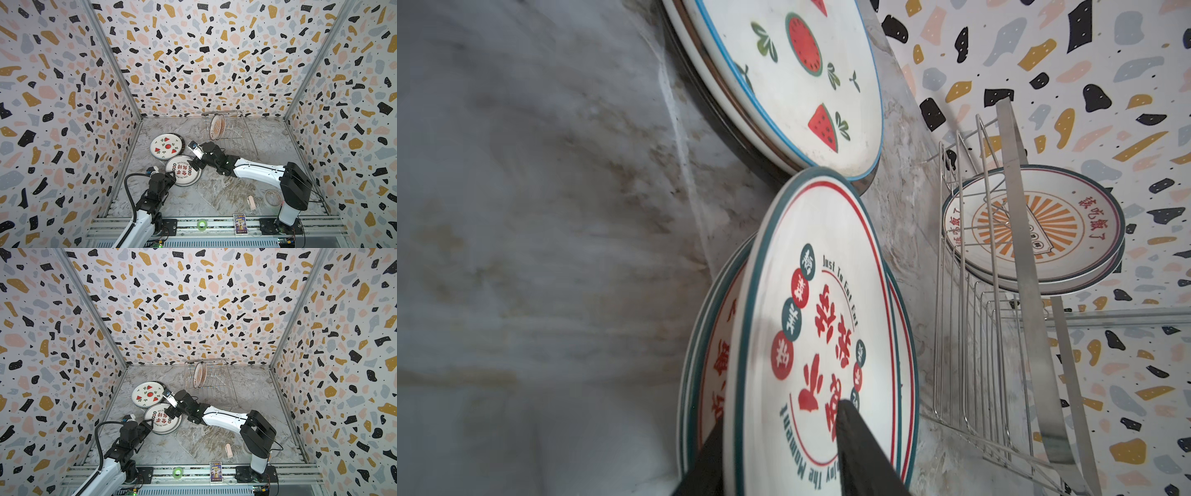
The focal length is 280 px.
If you want to line up with the orange-sunburst plate located at (1085, 240), is it a left or a right move?
Right
Along the line the hand is pointing, how far ahead of the fingertips does the orange-sunburst plate located at (1085, 240) lie?
22.6 cm
